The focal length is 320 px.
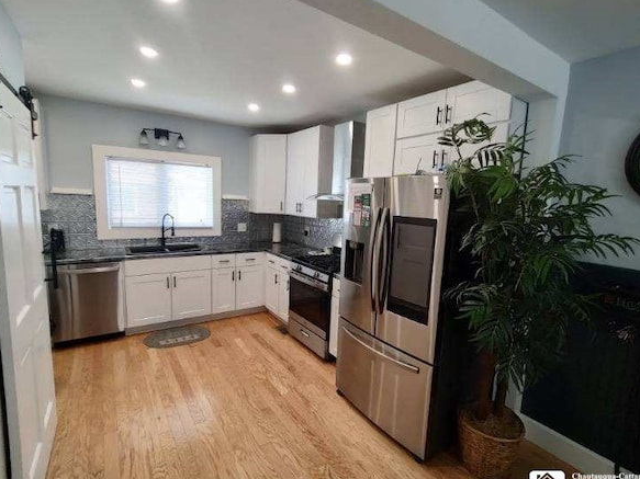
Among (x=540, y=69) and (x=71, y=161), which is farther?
(x=71, y=161)

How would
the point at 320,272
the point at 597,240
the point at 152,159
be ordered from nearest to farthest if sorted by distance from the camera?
the point at 597,240
the point at 320,272
the point at 152,159

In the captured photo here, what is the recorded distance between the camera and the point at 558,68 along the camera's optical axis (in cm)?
193

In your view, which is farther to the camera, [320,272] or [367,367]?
[320,272]

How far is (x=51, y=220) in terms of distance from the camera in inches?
132

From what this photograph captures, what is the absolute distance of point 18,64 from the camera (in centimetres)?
194

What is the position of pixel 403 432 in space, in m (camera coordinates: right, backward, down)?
(0.52, -2.01, 1.22)

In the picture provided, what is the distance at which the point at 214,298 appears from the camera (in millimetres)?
3867

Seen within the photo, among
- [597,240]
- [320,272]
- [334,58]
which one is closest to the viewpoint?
[597,240]

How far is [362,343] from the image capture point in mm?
2290

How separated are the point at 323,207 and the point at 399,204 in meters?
1.72

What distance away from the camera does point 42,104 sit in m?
3.24

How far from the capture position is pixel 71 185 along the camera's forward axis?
3.44 metres

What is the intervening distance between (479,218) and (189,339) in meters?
3.06

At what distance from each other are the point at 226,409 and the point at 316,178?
2416 mm

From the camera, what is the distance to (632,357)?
1.74 m

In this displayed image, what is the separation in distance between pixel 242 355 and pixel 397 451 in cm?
167

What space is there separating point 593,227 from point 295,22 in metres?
2.09

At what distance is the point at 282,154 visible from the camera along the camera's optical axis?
13.6ft

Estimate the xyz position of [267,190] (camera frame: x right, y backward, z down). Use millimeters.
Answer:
(-706, -4279, -657)

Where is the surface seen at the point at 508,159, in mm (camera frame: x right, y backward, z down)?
(922, -1578, -391)

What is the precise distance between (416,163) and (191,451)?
2.49 meters

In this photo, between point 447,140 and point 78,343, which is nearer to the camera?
point 447,140
